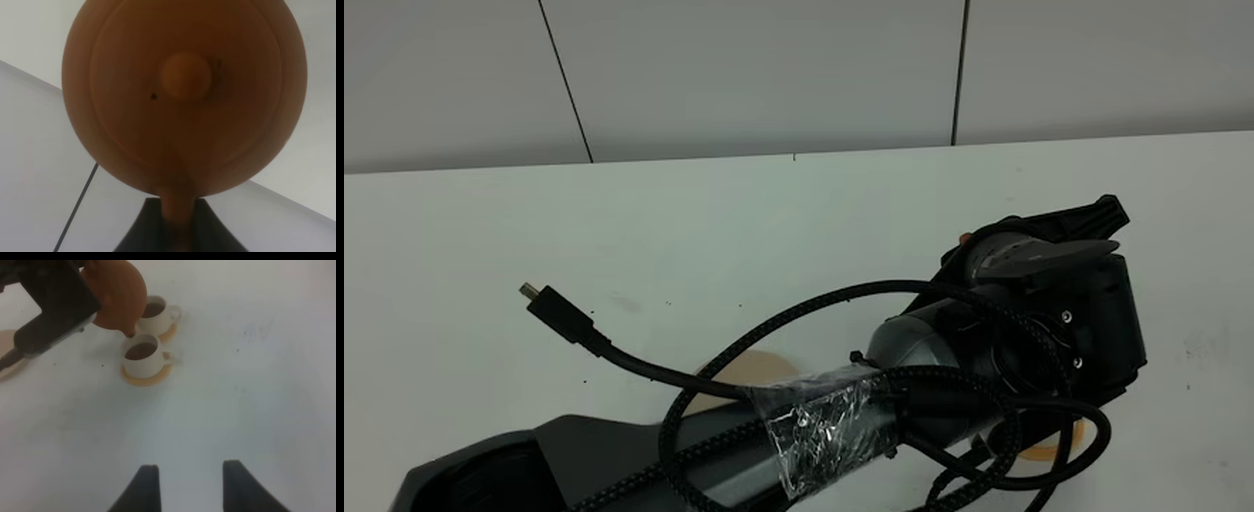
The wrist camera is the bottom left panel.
In the end effector frame, the vertical misalignment between the approach axis and the brown teapot at (118, 293) is two inches up.
In the left-right direction, the brown teapot at (118, 293) is displaced from the claw by three inches to the left.
